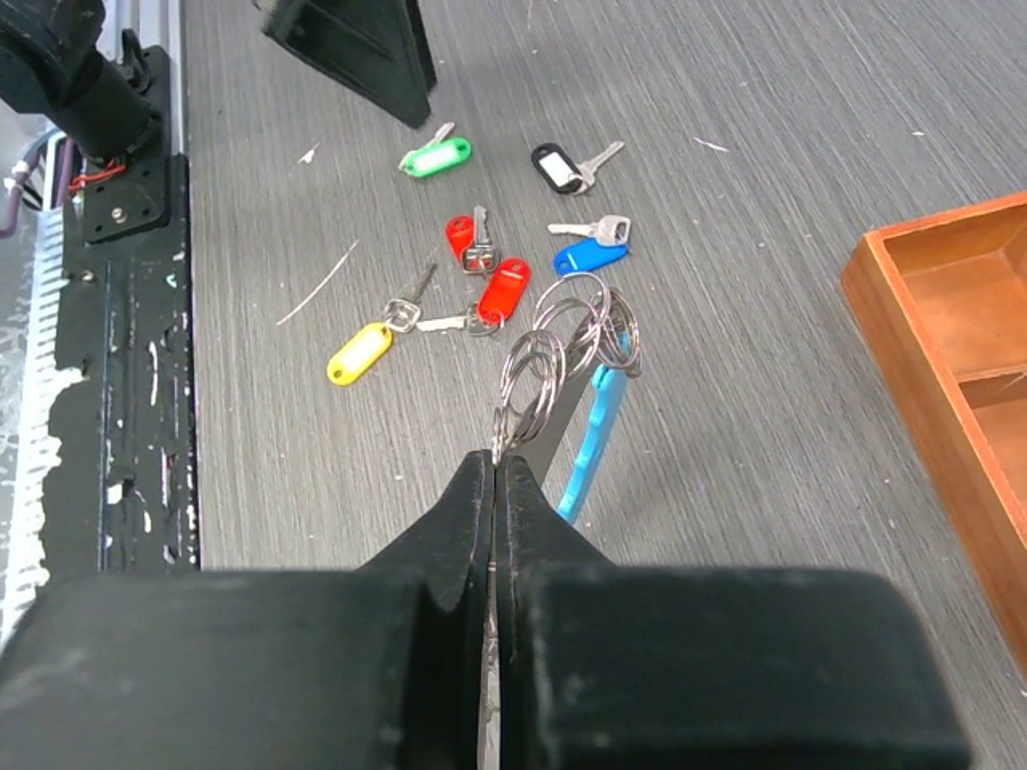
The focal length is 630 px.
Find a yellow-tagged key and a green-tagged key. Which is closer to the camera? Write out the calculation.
Yellow-tagged key: pixel (373, 340), depth ≈ 40.0 cm
Green-tagged key: pixel (426, 161), depth ≈ 44.6 cm
Depths: 40.0 < 44.6
Answer: yellow-tagged key
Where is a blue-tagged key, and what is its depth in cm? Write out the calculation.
Position in the image: (583, 257)
Edge pixels: (554, 266), (622, 244)
Span in pixels = √((622 - 554)² + (266 - 244)²) = 71 px
Actual span ≈ 4.5 cm
Distance = focal length · actual span / span in pixels = 630 · 4.5 / 71 = 39.9 cm
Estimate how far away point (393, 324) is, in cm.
40.4
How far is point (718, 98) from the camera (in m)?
0.426
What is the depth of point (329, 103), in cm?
49.4
